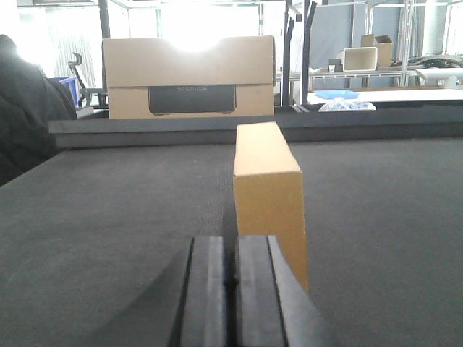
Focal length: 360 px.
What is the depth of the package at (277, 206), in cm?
27.9
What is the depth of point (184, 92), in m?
1.016
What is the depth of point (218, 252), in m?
0.104
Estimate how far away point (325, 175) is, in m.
0.738
